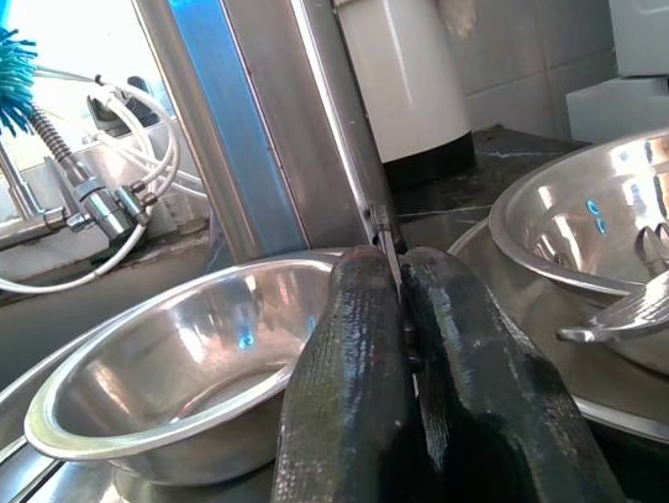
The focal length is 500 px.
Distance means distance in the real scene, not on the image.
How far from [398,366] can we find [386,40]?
0.409 m

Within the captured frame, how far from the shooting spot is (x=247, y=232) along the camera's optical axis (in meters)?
0.306

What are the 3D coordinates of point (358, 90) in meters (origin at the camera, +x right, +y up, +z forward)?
(0.014, 0.095, 0.285)

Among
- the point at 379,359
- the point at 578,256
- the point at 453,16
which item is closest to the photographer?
the point at 379,359

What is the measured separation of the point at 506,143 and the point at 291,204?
0.990 feet

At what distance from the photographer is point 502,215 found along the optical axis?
0.175m

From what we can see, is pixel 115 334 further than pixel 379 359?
Yes

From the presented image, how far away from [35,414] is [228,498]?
72mm

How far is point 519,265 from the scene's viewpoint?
0.506 feet

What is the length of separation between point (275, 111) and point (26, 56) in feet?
0.844

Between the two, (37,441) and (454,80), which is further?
(454,80)

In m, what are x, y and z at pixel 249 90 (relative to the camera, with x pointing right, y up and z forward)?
(-0.048, 0.090, 0.272)

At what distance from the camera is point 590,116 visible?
49.5 centimetres

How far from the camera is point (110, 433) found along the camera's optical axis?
0.185 m

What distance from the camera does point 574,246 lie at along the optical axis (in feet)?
0.619

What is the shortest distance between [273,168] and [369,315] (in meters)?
0.229

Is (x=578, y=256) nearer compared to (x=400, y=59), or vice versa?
(x=578, y=256)

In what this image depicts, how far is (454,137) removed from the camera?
1.503ft

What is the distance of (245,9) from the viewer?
0.846 feet

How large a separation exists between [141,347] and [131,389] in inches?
0.72

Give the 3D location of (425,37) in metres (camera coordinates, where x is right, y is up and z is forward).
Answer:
(0.081, 0.191, 0.427)

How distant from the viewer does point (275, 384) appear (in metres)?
0.145

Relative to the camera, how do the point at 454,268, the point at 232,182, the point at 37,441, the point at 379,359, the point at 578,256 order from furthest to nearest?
1. the point at 232,182
2. the point at 578,256
3. the point at 37,441
4. the point at 454,268
5. the point at 379,359
